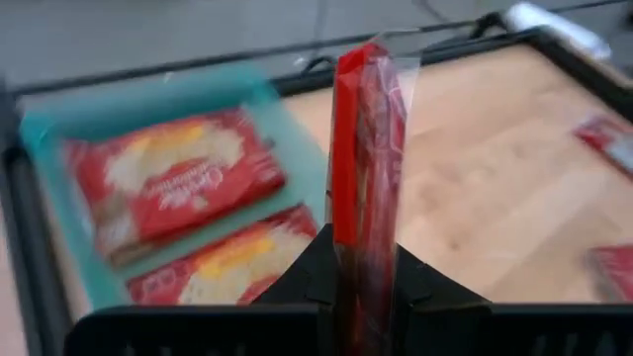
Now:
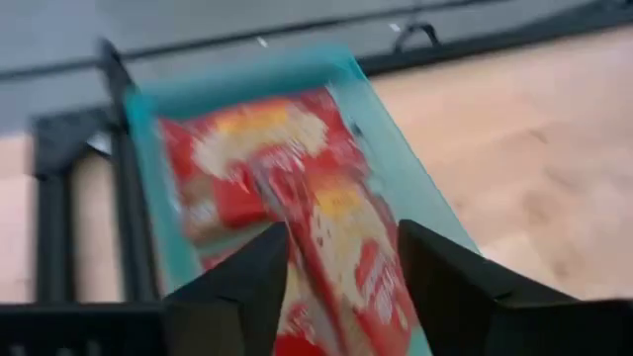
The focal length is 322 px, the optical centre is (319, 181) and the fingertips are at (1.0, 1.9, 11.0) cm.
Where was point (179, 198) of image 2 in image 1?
[91, 219]
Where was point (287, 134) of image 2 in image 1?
[204, 150]
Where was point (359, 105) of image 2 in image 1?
[272, 121]
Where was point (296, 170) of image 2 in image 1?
[214, 180]
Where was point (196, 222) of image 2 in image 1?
[112, 242]
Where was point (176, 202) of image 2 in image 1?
[88, 223]
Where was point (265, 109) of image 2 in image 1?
[182, 128]
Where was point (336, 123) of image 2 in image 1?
[252, 137]
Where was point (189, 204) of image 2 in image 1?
[103, 224]
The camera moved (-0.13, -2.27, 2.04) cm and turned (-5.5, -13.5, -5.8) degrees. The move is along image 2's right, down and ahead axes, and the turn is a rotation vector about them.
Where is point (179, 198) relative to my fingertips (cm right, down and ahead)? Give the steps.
Match in image 1: (91, 219)
Lens distortion: small
Without the rotation = (91, 219) rotated by (5.5, 13.5, 5.8) degrees = (190, 168)
Disparity in y = 168 − 198 = -30 px
Pixels from centre = 168 − 181 = -13 px
Depth = (focal length × move down − pixels from centre × move ahead) / disparity = (322 × (-2.27) − (-13) × 2.04) / (-30) = (-730.94 − (-26.52)) / (-30) = -704.42 / (-30) = 23.5 cm
Right of the camera = (x − centre x) × depth / focal length = (179 − 319) × 23.5 / 322 = -10.2 cm
Down from the camera = (y − centre y) × depth / focal length = (198 − 181) × 23.5 / 322 = 1.2 cm
Offset = (right, down, depth) − fingertips = (-10.2, 1.2, 23.5) − (1.0, 1.9, 11.0) = (-11.2, -0.7, 12.5) cm
Between the fingers? no
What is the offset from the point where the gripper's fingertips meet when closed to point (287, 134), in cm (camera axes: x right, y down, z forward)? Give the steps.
Match in image 1: (204, 150)
Lens distortion: small
Without the rotation = (204, 150) rotated by (5.5, 13.5, 5.8) degrees = (288, 113)
Disparity in y = 113 − 134 = -21 px
Pixels from centre = 113 − 181 = -68 px
Depth = (focal length × move down − pixels from centre × move ahead) / disparity = (322 × (-2.27) − (-68) × 2.04) / (-21) = (-730.94 − (-138.72)) / (-21) = -592.22 / (-21) = 28.2 cm
Right of the camera = (x − centre x) × depth / focal length = (287 − 319) × 28.2 / 322 = -2.8 cm
Down from the camera = (y − centre y) × depth / focal length = (134 − 181) × 28.2 / 322 = -4.1 cm
Offset = (right, down, depth) − fingertips = (-2.8, -4.1, 28.2) − (1.0, 1.9, 11.0) = (-3.8, -6.0, 17.2) cm
Between the fingers? no
